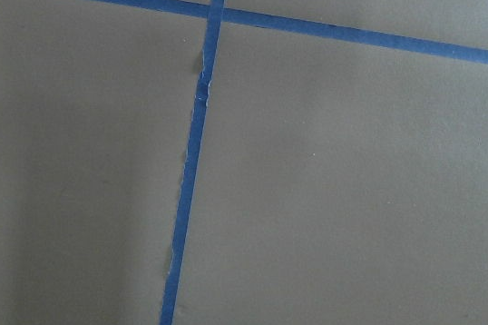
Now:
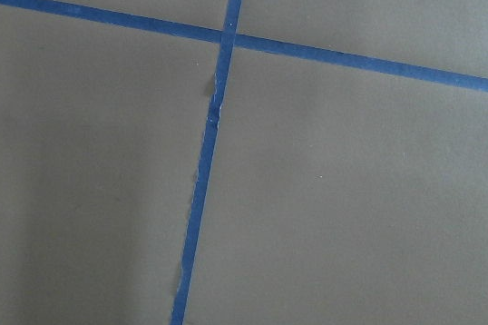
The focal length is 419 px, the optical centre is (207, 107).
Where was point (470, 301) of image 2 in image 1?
[469, 279]
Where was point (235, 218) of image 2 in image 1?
[226, 198]
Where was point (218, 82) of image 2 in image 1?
[206, 58]
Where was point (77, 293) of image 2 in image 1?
[66, 278]
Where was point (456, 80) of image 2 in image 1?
[453, 52]
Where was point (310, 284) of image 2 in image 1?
[305, 265]
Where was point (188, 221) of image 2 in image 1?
[178, 202]
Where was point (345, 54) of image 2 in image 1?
[337, 26]
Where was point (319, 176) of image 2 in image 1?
[313, 154]
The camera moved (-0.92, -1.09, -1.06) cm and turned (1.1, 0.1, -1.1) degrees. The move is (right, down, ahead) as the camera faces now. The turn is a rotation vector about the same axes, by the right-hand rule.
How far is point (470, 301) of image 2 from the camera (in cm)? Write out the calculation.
In image 1: (469, 279)
Lens distortion: small
Without the rotation = (469, 279) rotated by (-1.1, -0.1, 1.1) degrees = (467, 293)
Shift in y = 293 − 301 = -8 px, too small to triangulate
Depth by eye ≈ 34.0 cm
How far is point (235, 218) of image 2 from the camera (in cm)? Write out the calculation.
In image 1: (226, 198)
Lens distortion: small
Without the rotation = (226, 198) rotated by (-1.1, -0.1, 1.1) degrees = (224, 207)
Shift in x = 224 − 235 = -11 px
Pixels from centre = 224 − 207 = 17 px
Depth = (focal length × move right − pixels from centre × move ahead) / shift = (419 × (-0.92) − 17 × (-1.06)) / (-11) = (-385.48 − (-18.02)) / (-11) = -367.46 / (-11) = 33.4 cm
